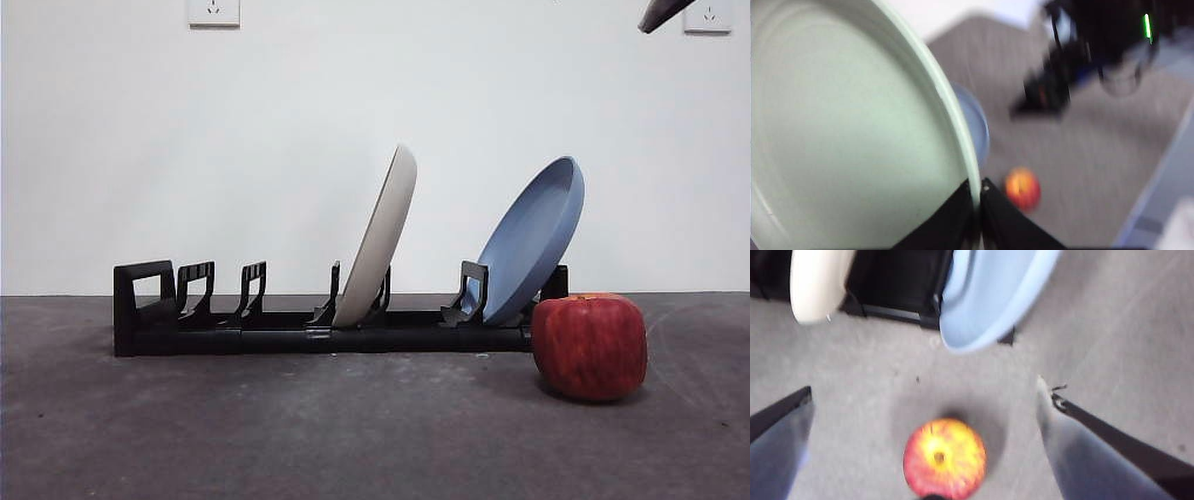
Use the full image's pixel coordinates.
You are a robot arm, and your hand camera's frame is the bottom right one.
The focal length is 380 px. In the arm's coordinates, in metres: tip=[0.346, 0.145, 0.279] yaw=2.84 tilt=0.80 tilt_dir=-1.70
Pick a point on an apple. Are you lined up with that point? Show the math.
Apple: at (944, 458)
Where the gripper would land, going straight down: (966, 451)
Gap right in the picture: about -0.018 m
Gap up in the picture: about -0.006 m
Picture right, in the arm's axes = (cos(yaw), sin(yaw)) = (cos(2.84), sin(2.84)) = (-0.955, 0.297)
Picture up, in the arm's axes = (-sin(yaw), cos(yaw)) = (-0.297, -0.955)
Move = gap right * picture right + gap up * picture up = -0.018 * (-0.955, 0.297) + (-0.006) * (-0.297, -0.955) = (0.019, 0.000) m
Goal = tip + move = (0.346, 0.145) + (0.019, 0.000) = (0.365, 0.145) m
Distance to move = sqrt(0.019^2 + 0.000^2) = 0.019 m
Lined up (within 0.02 m)? 0.019 < 0.02, so yes
